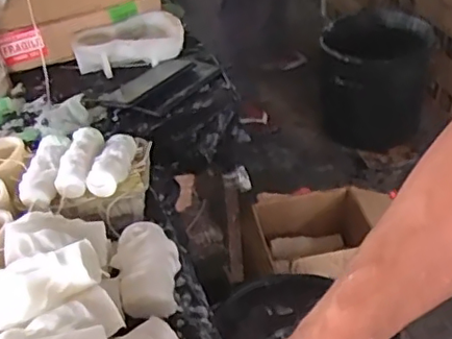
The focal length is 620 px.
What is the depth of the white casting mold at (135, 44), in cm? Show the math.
Opposite edges: (76, 62), (183, 29)
Physical size ≈ 18.9 cm
Apparent size = √((183 - 76)² + (62 - 29)²) = 112 px
Distance from the camera = focal length × physical size / apparent size = 620 × 18.9 / 112 = 104.6 cm
